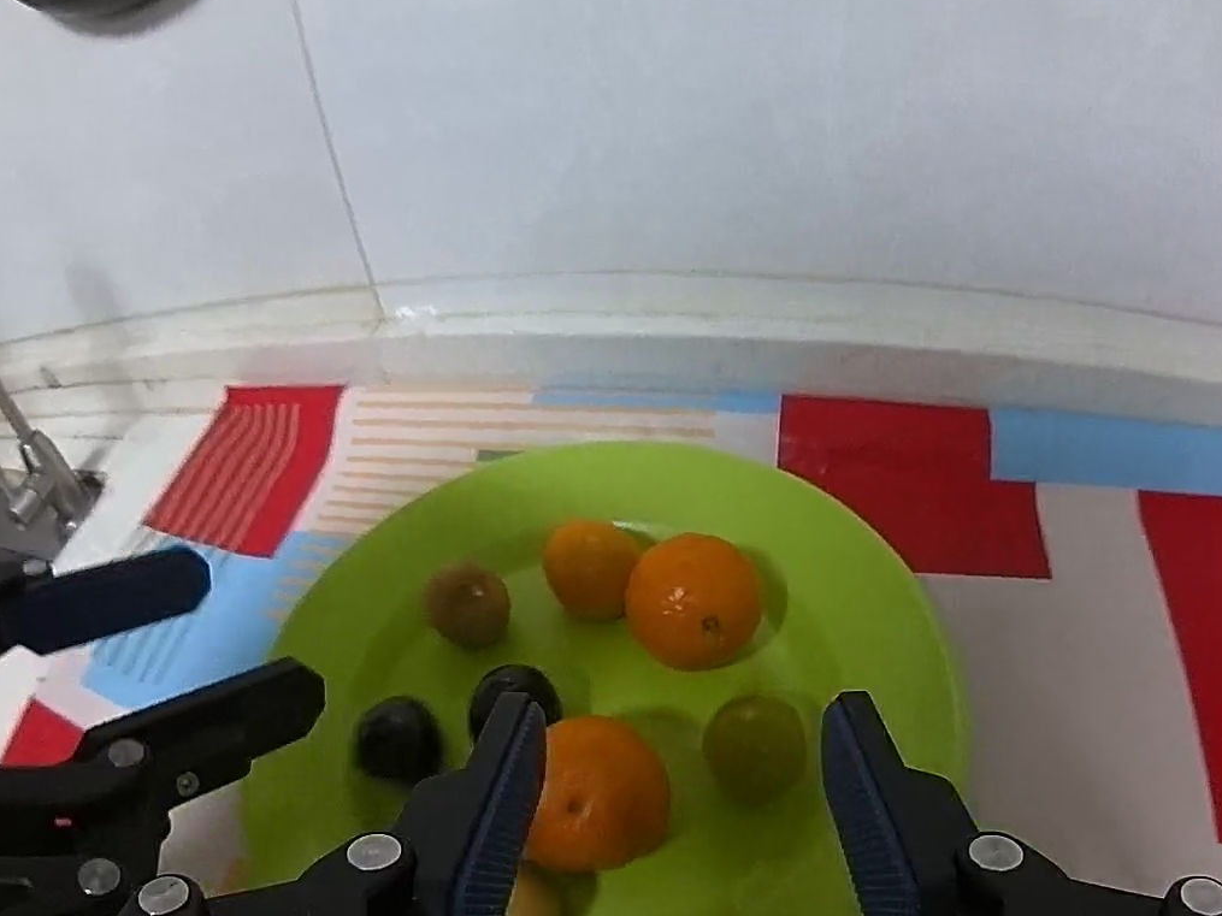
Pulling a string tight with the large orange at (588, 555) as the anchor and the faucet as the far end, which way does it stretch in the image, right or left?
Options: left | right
left
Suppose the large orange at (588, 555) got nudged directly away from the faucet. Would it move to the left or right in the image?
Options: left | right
right
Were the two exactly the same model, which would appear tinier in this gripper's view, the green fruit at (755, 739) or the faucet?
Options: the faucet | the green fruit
the faucet
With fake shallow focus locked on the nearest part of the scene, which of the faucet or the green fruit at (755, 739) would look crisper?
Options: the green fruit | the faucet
the green fruit
